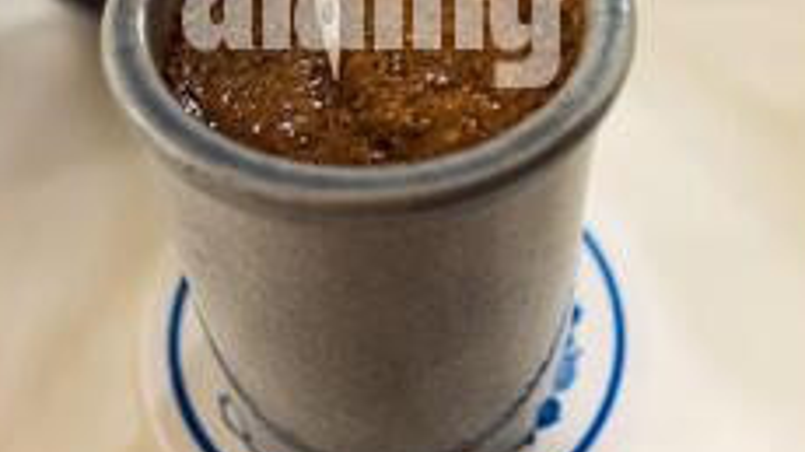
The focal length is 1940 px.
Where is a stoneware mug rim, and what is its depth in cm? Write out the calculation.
Pixel: (362, 180)
Edges: (110, 68), (628, 47)
Size in the image = sqrt((628 - 110)^2 + (68 - 47)^2) = 518 px
True size: about 9.1 cm
Distance from the camera = focal length * true size / size in the image = 1940 * 9.1 / 518 = 34.1 cm
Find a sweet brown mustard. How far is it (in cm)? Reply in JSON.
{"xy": [372, 78], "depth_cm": 37.1}
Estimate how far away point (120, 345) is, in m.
0.442
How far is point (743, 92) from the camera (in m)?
0.496
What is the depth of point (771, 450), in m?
0.415
